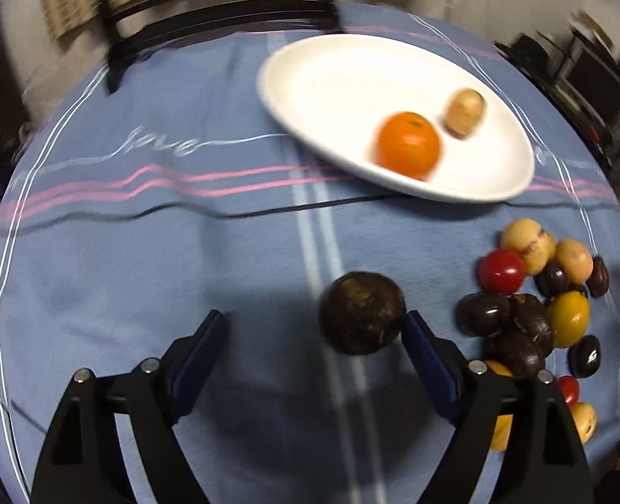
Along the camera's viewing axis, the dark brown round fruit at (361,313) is 11 centimeters out.
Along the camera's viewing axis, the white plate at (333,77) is 22 centimeters out.
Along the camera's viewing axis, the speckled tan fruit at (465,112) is 17 centimeters out.
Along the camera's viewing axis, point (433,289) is 14 centimeters out.
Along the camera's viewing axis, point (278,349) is 13 centimeters out.
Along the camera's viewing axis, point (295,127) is 14 centimeters out.
